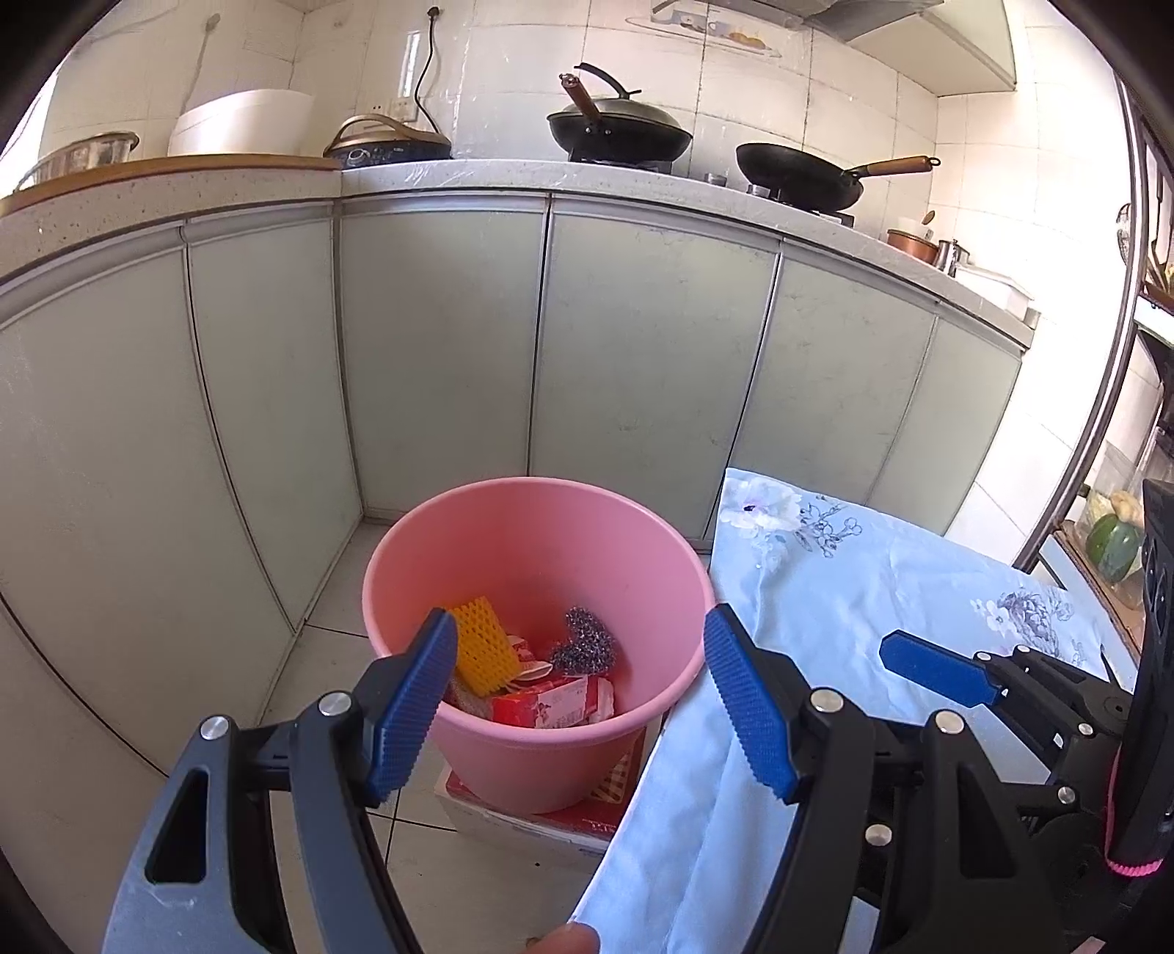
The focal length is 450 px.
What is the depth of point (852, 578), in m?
0.322
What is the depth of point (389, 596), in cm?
26.9
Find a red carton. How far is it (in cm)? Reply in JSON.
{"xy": [555, 700], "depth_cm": 32.2}
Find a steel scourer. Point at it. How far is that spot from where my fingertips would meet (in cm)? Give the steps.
Where the fingertips would meet: pixel (582, 615), depth ~ 13.1 cm
Steel scourer: pixel (585, 641), depth ~ 38.7 cm
Forward = object depth - fingertip depth = 38.7 - 13.1 = 25.6 cm
Right of the fingertips ~ 0.1 cm
Down from the fingertips ~ 9.2 cm
Total distance = sqrt(forward**2 + right**2 + down**2) = sqrt(25.6**2 + 0.1**2 + 9.2**2) = 27.2 cm
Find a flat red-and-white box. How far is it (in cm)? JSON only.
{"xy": [529, 815], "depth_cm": 34.5}
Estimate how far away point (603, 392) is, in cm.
80.2
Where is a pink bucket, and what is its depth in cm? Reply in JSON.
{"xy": [469, 529], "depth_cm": 35.4}
